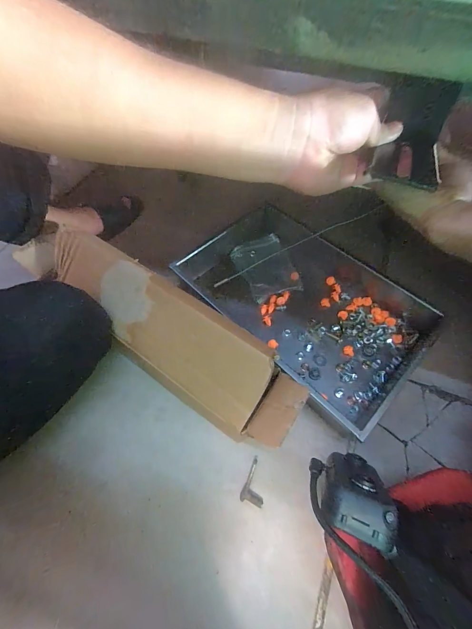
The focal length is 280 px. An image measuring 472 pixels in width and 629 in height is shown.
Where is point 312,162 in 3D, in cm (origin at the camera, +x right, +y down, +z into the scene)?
(6.0, -11.9, 21.8)

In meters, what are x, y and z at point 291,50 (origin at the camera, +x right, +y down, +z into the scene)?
(0.052, -0.247, 0.260)

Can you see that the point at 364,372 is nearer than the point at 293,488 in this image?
No

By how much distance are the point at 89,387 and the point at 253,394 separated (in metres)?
0.281

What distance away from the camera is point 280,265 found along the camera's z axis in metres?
0.568

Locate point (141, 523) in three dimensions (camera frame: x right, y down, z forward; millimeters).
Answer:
(-126, 279, 372)

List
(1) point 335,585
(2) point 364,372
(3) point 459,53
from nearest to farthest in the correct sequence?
1. (3) point 459,53
2. (1) point 335,585
3. (2) point 364,372

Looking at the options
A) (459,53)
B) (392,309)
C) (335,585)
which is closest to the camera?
(459,53)

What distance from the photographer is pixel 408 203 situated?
268 millimetres

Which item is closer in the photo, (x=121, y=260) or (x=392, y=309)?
(x=121, y=260)

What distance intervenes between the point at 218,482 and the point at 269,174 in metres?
0.388

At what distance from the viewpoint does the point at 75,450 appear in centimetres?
41.2

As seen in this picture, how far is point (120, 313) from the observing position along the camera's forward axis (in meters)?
0.434

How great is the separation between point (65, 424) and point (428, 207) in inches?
21.27

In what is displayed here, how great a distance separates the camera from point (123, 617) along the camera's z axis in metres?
0.330

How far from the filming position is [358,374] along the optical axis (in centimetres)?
46.6

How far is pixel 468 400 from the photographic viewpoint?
442 mm

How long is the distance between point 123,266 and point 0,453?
312 mm

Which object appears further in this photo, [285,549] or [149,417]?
[149,417]

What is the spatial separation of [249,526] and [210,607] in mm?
92

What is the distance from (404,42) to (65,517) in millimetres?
628

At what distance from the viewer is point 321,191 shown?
242mm

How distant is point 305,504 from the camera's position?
365 mm
